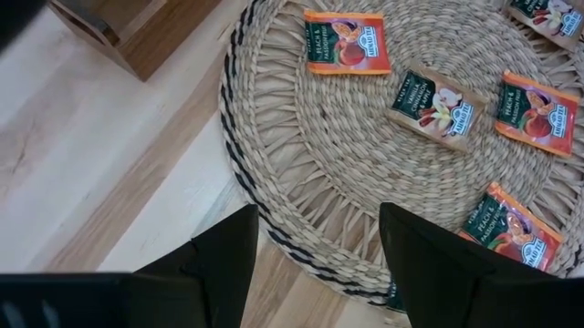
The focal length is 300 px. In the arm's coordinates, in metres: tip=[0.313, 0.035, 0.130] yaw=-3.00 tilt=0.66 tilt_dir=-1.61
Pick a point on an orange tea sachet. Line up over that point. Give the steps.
Orange tea sachet: at (345, 37)
Where the gripper would land: (285, 238)
Offset right in the picture: about 0.051 m
Offset up in the picture: about 0.175 m
Picture right, in the arm's axes = (cos(yaw), sin(yaw)) = (cos(-3.00), sin(-3.00)) = (-0.990, -0.141)
Picture up, in the arm's axes = (-sin(yaw), cos(yaw)) = (0.141, -0.990)
Move = offset right * picture right + offset up * picture up = 0.051 * (-0.990, -0.141) + 0.175 * (0.141, -0.990) = (-0.026, -0.180) m
New position = tip + move = (0.313, 0.035) + (-0.026, -0.180) = (0.287, -0.145) m
Length of the move = sqrt((-0.026)^2 + (-0.180)^2) = 0.182 m
Lined up to begin with (within 0.02 m)? 0.182 >= 0.02, so no
